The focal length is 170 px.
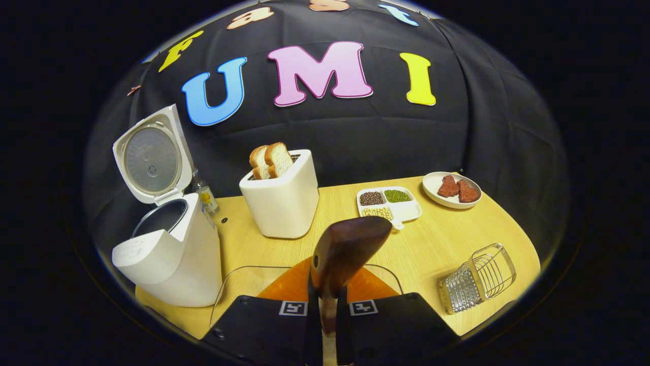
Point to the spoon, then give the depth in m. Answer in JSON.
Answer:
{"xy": [348, 244], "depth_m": 0.063}

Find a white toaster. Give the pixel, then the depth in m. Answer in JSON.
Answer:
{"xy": [282, 201], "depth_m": 0.284}

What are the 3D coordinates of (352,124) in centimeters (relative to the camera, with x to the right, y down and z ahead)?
(9.6, -25.4, 54.0)

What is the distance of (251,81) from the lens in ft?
1.325

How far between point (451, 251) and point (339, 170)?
0.491 metres

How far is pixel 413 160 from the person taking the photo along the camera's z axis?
0.632m

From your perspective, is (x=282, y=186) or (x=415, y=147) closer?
(x=282, y=186)

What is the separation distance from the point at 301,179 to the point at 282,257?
186 millimetres

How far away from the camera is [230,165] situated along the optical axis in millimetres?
546

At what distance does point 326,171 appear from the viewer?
614mm

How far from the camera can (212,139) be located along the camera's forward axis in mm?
481

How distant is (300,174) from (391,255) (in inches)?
9.83

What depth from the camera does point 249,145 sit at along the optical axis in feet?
1.728

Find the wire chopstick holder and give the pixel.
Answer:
[477, 279]

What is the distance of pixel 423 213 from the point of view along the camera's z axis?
1.147ft

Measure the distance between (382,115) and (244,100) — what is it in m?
0.505

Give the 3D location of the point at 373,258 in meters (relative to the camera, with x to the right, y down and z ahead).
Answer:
(0.087, 0.149, 0.265)

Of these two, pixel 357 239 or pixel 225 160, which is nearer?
pixel 357 239

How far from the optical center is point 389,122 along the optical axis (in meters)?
0.547

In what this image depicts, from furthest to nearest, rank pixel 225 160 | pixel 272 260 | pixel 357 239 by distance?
pixel 225 160, pixel 272 260, pixel 357 239

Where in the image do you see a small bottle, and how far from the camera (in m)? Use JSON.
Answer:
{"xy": [205, 193], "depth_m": 0.412}
